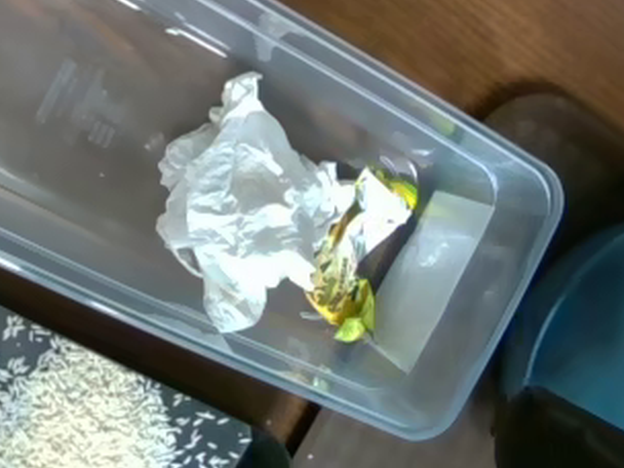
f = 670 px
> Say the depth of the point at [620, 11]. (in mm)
424 millimeters
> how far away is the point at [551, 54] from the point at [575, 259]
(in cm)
11.9 centimeters
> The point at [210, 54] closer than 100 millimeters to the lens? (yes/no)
No
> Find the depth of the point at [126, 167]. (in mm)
330 millimeters
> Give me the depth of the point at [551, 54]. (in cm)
41.2 centimeters
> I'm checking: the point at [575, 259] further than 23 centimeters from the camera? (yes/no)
Yes
